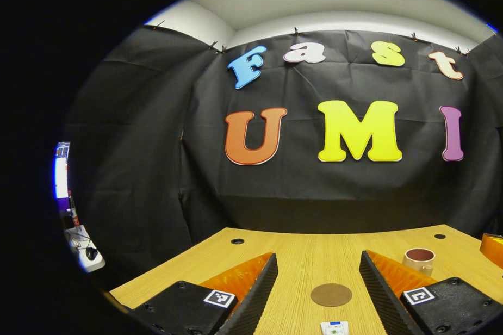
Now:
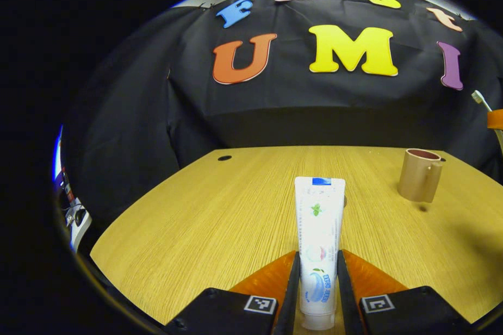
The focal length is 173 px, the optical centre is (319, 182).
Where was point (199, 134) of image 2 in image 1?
[210, 208]
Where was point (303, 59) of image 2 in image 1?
[312, 144]
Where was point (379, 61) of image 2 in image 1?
[384, 145]
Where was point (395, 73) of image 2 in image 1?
[399, 157]
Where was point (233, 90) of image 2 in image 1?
[245, 172]
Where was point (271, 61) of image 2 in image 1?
[282, 144]
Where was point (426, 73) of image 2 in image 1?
[428, 151]
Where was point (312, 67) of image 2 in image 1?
[321, 156]
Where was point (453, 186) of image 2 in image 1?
[450, 265]
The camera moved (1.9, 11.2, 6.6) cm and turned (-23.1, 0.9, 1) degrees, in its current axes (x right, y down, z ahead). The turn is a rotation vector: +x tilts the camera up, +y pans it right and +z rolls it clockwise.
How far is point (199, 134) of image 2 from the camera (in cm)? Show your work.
In image 1: (210, 208)
Lens distortion: too large to triangulate
Estimated depth ≈ 59.9 cm
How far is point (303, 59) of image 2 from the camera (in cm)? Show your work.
In image 1: (312, 144)
Lens distortion: too large to triangulate
Estimated depth ≈ 49.4 cm
